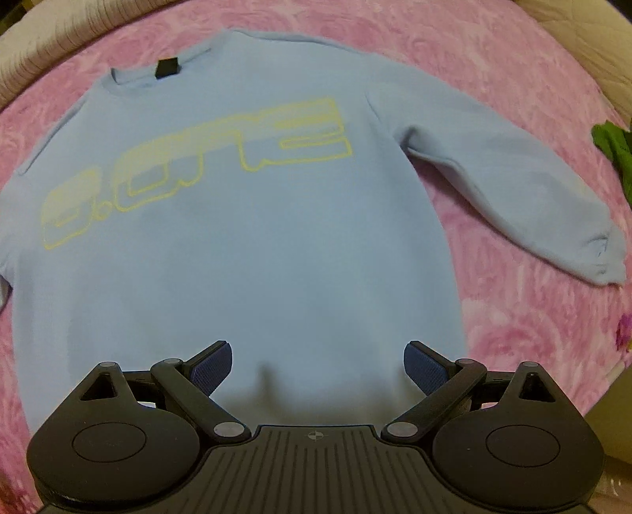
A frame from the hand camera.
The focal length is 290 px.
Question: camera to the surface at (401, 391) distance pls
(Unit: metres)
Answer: about 0.199 metres

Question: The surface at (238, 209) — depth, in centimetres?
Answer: about 22.4 centimetres

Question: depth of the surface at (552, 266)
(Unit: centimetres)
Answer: about 23.8 centimetres

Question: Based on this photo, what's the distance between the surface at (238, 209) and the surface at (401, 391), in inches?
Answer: about 7.3 inches

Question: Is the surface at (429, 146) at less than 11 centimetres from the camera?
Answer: no

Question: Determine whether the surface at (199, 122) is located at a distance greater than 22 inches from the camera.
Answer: no

